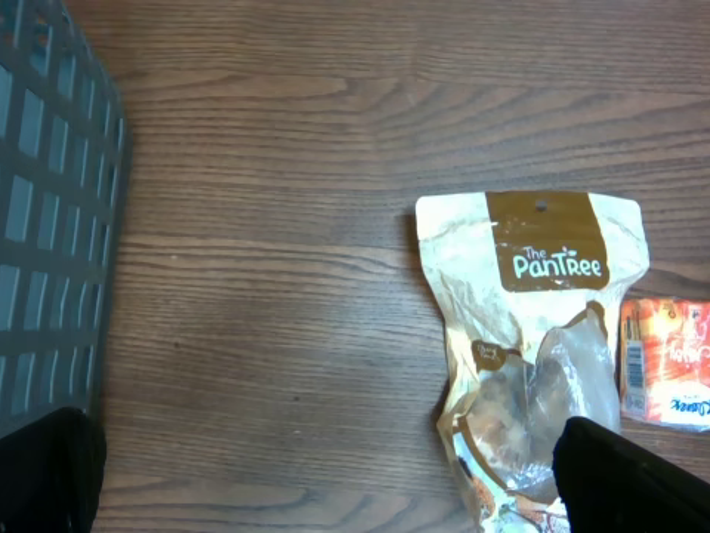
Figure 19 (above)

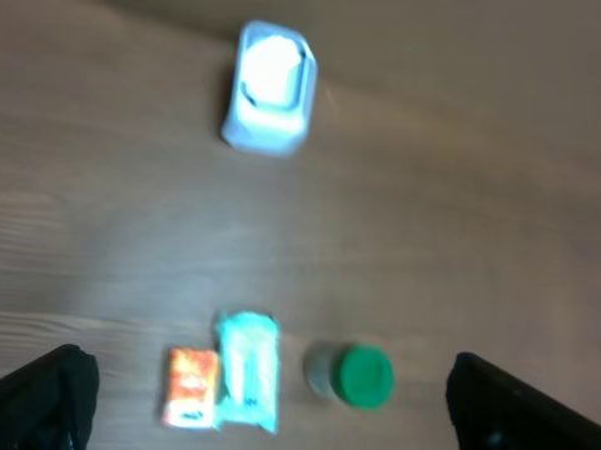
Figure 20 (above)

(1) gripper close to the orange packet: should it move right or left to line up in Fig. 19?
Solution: Right.
